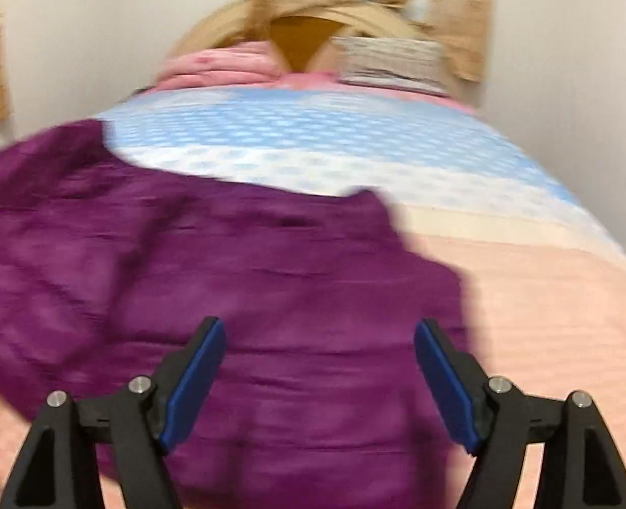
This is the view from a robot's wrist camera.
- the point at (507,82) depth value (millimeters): 1356
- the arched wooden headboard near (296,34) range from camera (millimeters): 1393
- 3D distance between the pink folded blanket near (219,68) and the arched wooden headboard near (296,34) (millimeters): 539
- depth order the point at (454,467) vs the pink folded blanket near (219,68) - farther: pink folded blanket near (219,68)
